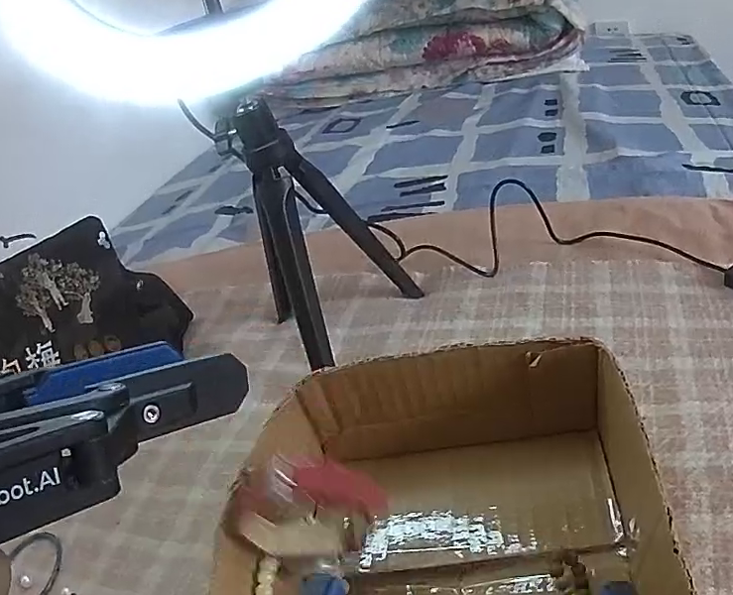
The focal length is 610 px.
Input: Say how far the surface at [47, 139] is from the surface at [702, 283]. Answer in a sentence.
Output: The distance is about 0.917 m.
Input: Of the surface at [47, 139] and the surface at [709, 129], is the latter farther from the camera? Return a boolean.
Output: false
Input: From the camera, how far is the surface at [707, 180]? Tell me briefly.
Output: Around 0.559 m.
Input: Does the surface at [542, 446] appear closer to the camera than the surface at [709, 219] in this picture? Return a boolean.
Output: true
Input: How far away does the surface at [702, 283] sit from the point where this was shot? Answer in a sentence.
Output: It's 0.393 m away.
Input: Range to the surface at [422, 3]? Answer in a sentence.
Output: It's about 1.023 m away.
